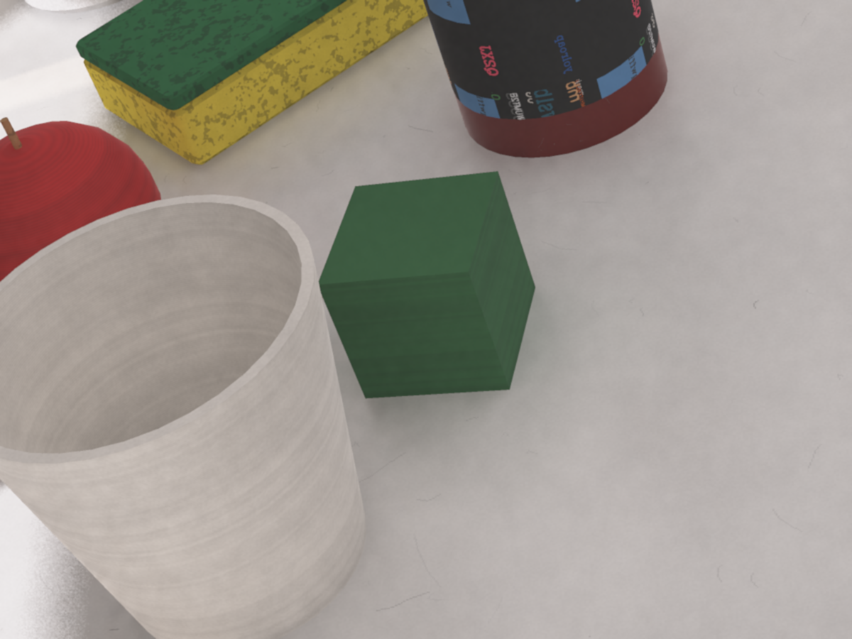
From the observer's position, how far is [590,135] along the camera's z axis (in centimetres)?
55.0

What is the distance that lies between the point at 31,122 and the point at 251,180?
121 mm

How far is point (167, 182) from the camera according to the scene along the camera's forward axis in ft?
1.996

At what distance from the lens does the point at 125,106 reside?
63.4 centimetres

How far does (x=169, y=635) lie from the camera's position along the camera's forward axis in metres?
0.434

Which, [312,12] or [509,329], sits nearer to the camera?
[509,329]

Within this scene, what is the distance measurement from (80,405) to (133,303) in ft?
0.096

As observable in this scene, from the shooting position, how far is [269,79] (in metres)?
0.611

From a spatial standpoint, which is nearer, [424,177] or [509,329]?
[509,329]

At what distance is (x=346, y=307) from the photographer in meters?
0.470

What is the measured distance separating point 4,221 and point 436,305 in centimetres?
14.1

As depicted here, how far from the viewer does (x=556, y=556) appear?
0.428 meters

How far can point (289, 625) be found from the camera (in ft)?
1.416

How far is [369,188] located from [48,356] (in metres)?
0.104

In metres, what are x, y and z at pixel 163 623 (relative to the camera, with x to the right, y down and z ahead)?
(-0.063, 0.073, 0.428)

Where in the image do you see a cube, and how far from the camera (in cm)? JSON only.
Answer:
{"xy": [429, 286], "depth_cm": 45.8}

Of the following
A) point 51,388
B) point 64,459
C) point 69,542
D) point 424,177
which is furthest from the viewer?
point 424,177

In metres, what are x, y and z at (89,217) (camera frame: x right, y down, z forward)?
(-0.099, -0.030, 0.522)
